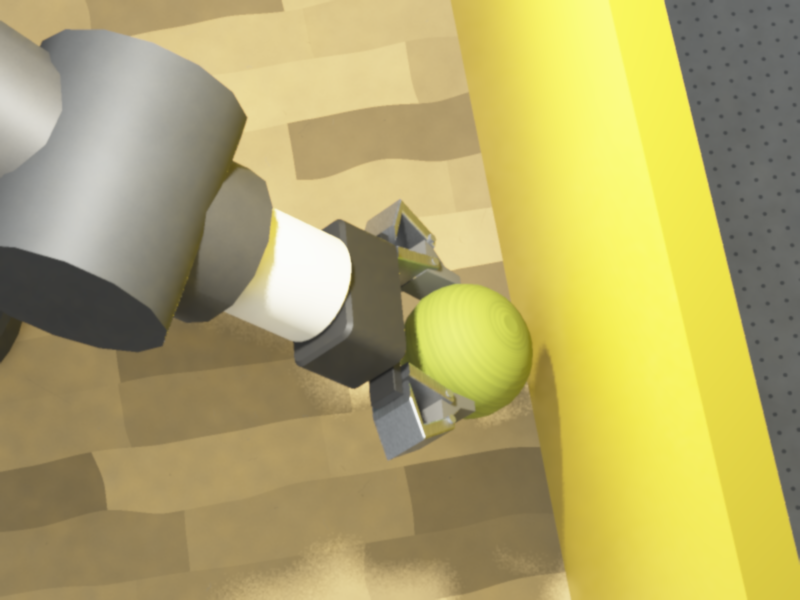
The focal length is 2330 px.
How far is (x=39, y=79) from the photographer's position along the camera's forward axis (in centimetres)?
104.5

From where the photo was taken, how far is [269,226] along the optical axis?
1.094 meters

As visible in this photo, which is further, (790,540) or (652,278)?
(652,278)

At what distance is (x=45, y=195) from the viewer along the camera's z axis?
102.3 centimetres

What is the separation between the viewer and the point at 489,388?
3.908 ft

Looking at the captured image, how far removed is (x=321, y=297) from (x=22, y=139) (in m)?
0.175

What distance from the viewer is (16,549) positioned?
1.365m

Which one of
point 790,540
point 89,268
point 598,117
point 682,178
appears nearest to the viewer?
point 790,540

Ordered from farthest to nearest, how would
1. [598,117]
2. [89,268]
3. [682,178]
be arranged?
[89,268] → [598,117] → [682,178]

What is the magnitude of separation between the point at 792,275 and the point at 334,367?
40.24 inches

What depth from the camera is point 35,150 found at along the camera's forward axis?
1036 millimetres

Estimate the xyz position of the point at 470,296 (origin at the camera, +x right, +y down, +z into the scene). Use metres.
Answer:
(0.036, -0.002, 1.199)

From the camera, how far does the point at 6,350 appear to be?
1404 mm

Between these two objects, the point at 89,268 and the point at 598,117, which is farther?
the point at 89,268

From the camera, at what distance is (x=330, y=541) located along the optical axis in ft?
4.475

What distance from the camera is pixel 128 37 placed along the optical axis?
1052mm

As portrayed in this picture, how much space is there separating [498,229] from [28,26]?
1.102 feet

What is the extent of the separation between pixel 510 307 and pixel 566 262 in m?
0.098

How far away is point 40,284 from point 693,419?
1.145ft

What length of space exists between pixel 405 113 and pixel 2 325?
0.288 meters

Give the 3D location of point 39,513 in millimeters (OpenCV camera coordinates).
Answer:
(-212, 126, 1373)

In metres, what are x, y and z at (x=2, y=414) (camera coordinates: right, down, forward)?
(-0.238, 0.069, 1.398)
